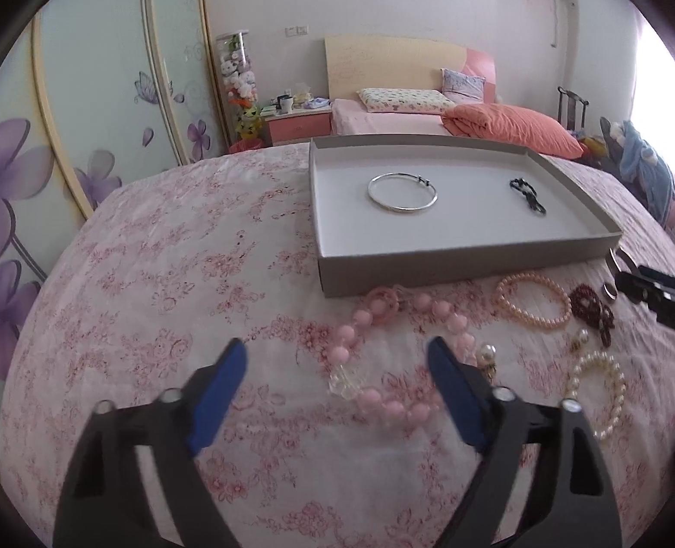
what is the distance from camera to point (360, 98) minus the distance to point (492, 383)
Something like 64.2 inches.

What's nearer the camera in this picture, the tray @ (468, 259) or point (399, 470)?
Point (399, 470), I think.

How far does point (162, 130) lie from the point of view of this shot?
39.7 inches from the camera.

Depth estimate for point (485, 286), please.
That's 6.6 inches.

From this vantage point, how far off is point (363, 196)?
Depth: 9.7 inches.

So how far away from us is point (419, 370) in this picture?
Point (419, 370) sits about 5.3 inches away.

